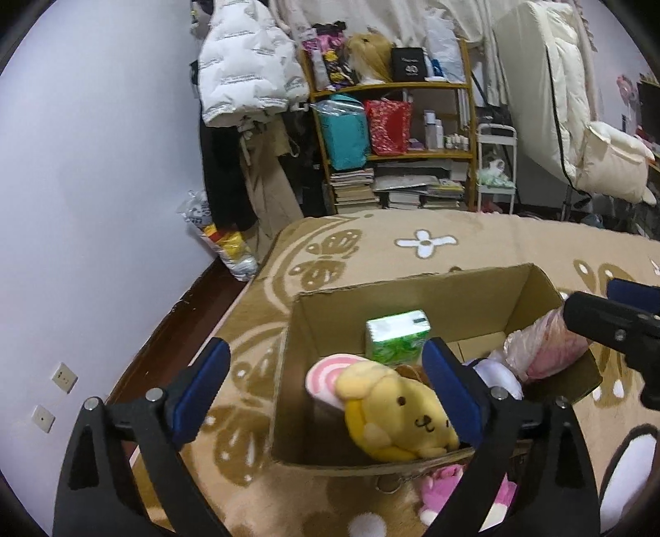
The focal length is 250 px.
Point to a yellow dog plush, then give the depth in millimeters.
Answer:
(396,417), 137 millimeters

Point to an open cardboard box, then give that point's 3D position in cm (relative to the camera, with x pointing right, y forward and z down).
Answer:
(413, 289), at (7.5, 21.3, 1.7)

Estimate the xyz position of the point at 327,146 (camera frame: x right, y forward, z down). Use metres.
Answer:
(0.003, 1.003, -0.530)

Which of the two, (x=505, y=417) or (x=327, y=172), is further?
(x=327, y=172)

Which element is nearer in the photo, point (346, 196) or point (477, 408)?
point (477, 408)

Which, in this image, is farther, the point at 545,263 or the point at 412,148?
the point at 412,148

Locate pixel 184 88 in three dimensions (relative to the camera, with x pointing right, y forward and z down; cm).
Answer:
(-68.5, 85.0, -87.5)

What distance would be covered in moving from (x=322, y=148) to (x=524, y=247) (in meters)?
0.895

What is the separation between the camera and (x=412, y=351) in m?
0.217

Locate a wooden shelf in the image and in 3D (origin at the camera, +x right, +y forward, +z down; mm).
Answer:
[419,155], at (406, 980, -496)

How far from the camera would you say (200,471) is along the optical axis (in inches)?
7.35

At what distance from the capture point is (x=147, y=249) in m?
0.848

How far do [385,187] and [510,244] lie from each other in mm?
784

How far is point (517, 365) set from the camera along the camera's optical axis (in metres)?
0.161

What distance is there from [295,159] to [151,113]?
28.52 inches

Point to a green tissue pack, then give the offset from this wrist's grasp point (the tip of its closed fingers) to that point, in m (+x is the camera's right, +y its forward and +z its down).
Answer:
(397, 336), offset (0.060, 0.072, 0.020)

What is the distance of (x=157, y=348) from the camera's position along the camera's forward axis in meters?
0.870

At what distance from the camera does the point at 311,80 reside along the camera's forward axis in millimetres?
845

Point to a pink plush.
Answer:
(446,483)

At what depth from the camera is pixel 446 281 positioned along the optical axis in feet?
0.677

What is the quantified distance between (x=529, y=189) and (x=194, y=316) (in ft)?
6.391

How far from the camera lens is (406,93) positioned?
2.743ft
